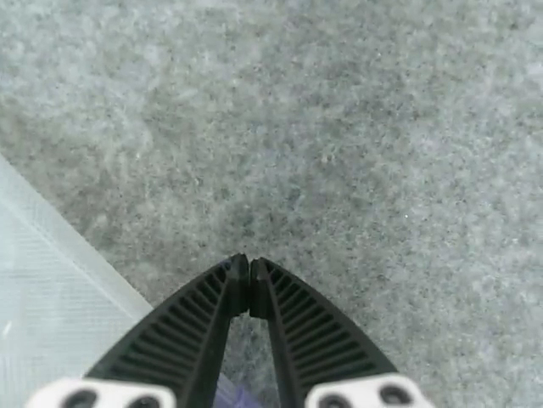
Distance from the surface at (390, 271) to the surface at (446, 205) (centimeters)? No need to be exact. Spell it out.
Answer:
Three centimetres
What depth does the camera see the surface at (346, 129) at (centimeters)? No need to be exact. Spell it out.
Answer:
Fifteen centimetres
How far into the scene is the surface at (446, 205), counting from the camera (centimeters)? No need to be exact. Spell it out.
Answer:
Fifteen centimetres
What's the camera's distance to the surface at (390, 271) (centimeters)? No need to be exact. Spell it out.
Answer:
Fourteen centimetres
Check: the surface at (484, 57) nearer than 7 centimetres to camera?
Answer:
No
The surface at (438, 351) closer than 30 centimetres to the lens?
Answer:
Yes
